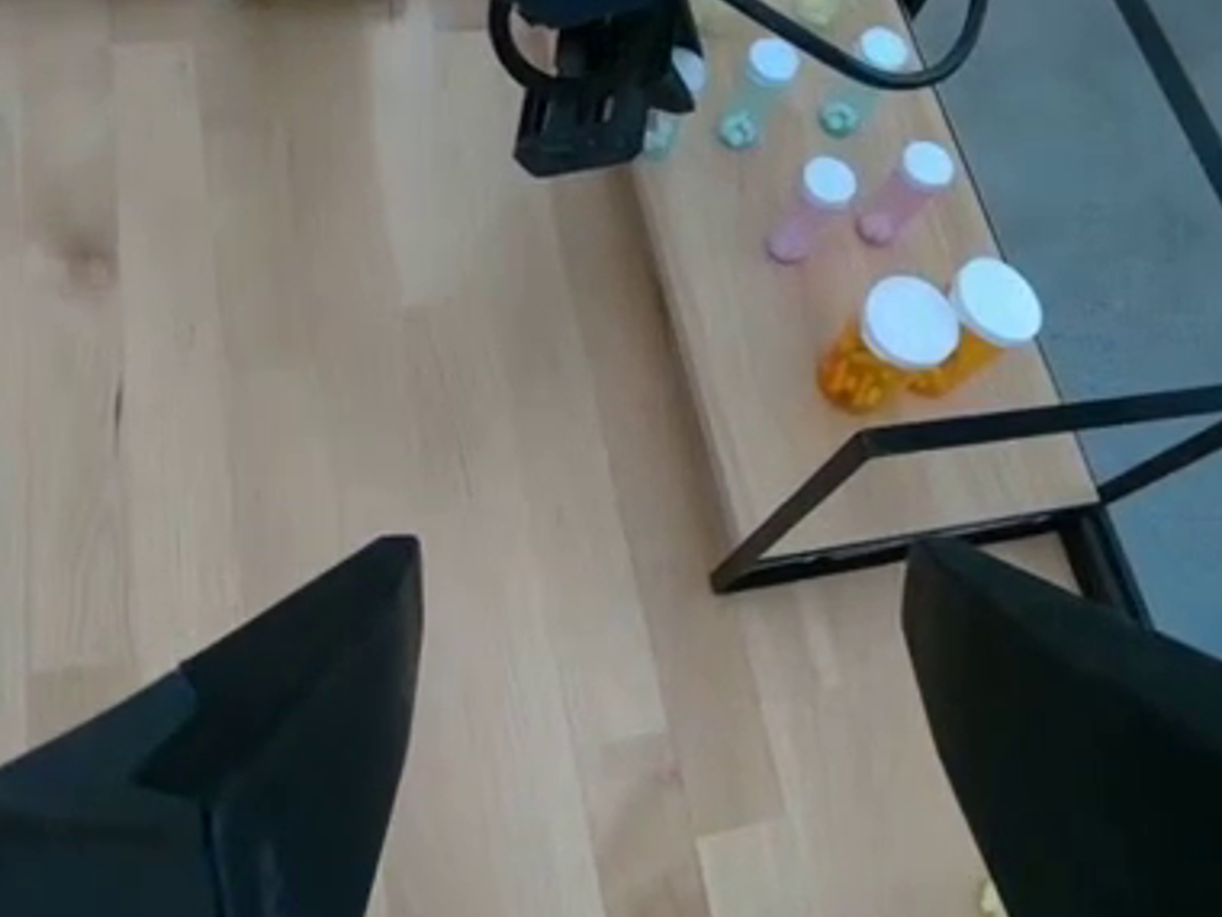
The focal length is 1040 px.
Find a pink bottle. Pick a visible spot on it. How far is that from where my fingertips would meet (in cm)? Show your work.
Where the fingertips would meet: pixel (655, 581), depth ≈ 10.9 cm
Pink bottle: pixel (924, 172), depth ≈ 51.8 cm
Ahead = object depth − fingertip depth = 51.8 − 10.9 = 40.9 cm
Right of the fingertips ≈ 17.4 cm
Down from the fingertips ≈ -13.4 cm
Straight-line distance = √(ahead² + right² + down²) = √(40.9² + 17.4² + (-13.4)²) = 46.4 cm
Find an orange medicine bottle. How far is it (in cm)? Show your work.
Pixel: (995, 300)
Edge pixels: (963, 380), (1012, 268)
Apparent size = √((1012 − 963)² + (380 − 268)²) = 122 px
Real size ≈ 5.8 cm
Depth = focal length × real size / apparent size = 1040 × 5.8 / 122 = 49.4 cm
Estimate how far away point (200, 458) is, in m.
0.51
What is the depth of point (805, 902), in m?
0.47
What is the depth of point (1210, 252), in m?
1.76
